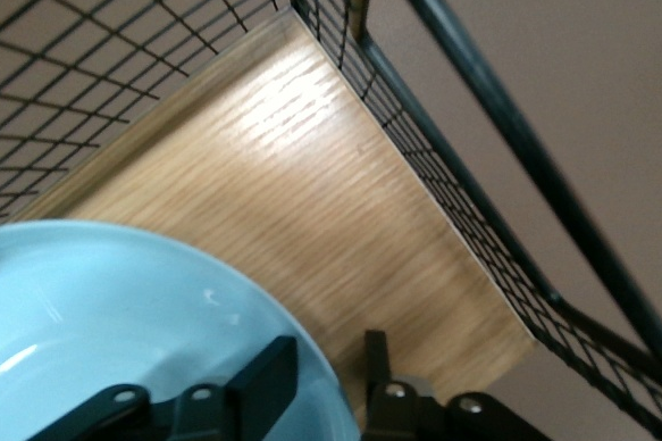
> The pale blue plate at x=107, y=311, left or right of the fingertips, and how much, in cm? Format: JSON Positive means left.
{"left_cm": 7.4}
